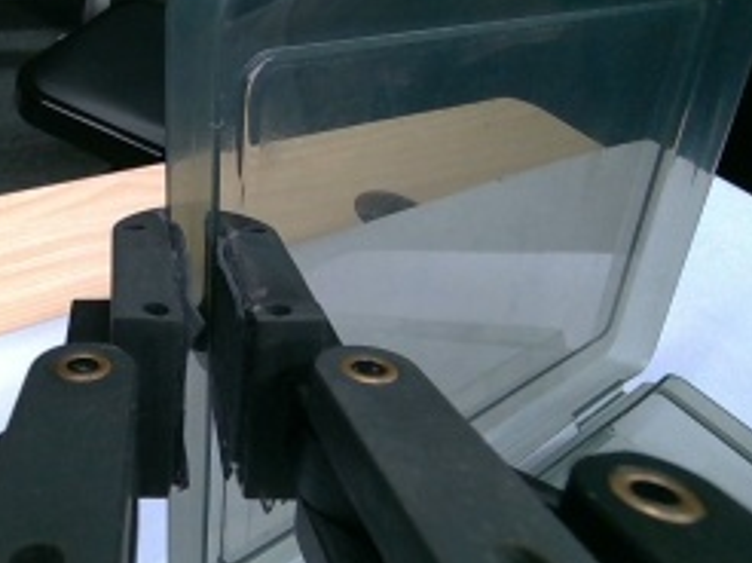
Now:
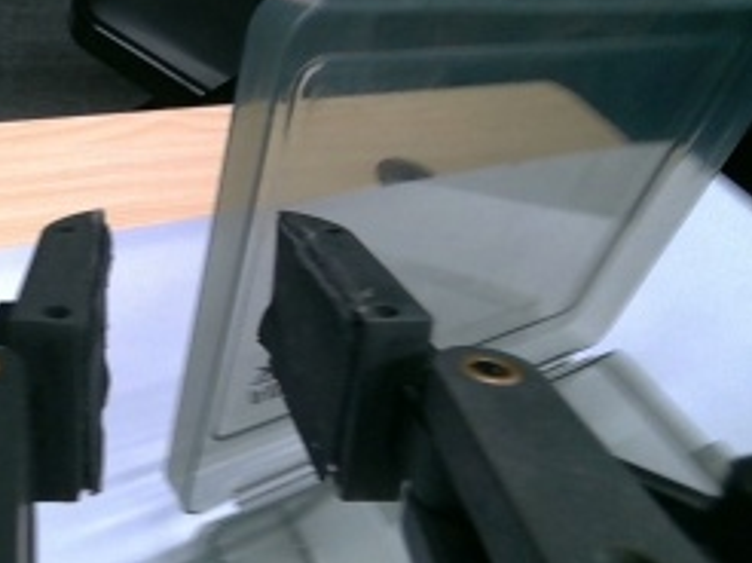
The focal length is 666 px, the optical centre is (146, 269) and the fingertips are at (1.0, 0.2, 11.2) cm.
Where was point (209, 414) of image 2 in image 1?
[210, 532]
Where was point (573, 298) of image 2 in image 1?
[604, 321]
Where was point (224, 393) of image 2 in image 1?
[223, 504]
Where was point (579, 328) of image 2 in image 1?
[619, 354]
